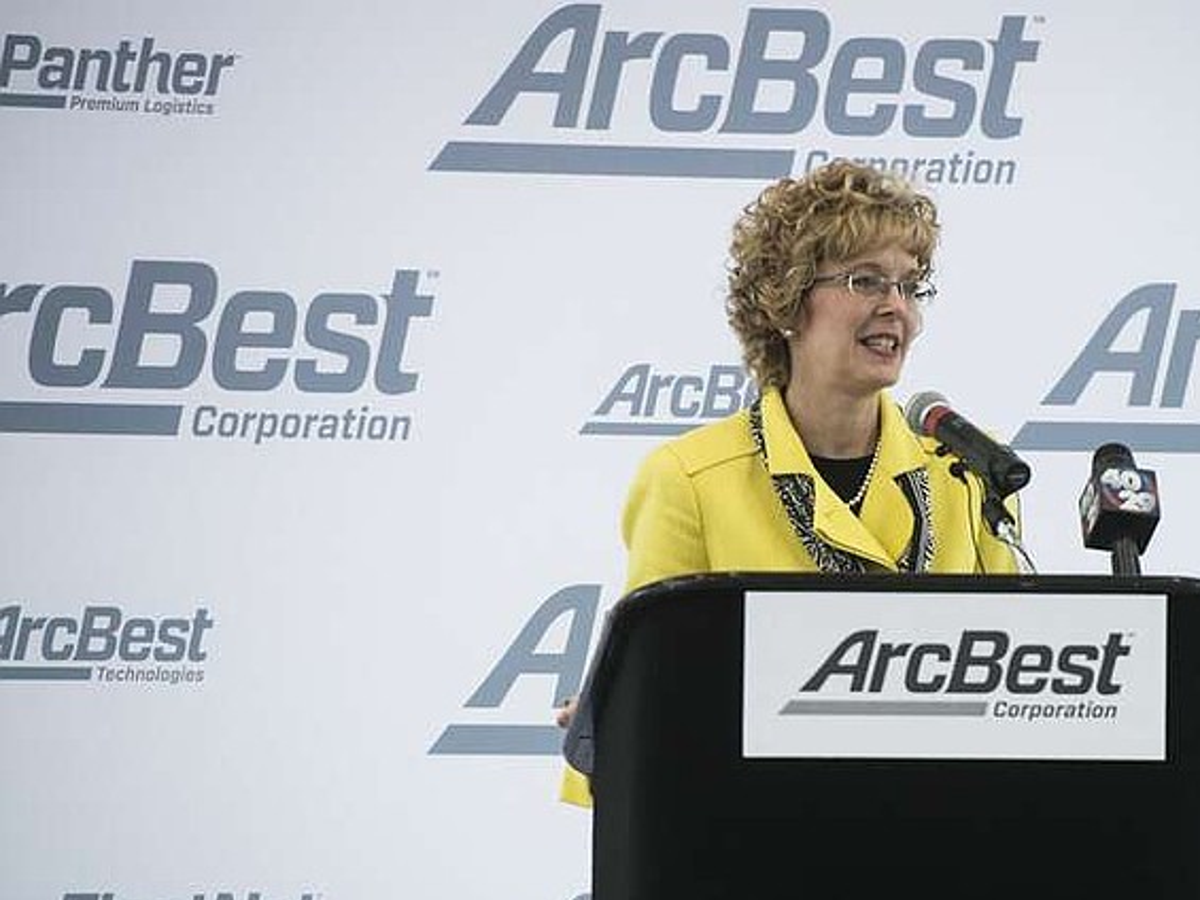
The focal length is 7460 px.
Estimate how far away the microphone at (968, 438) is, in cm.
595.9
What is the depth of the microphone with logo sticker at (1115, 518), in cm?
579.7
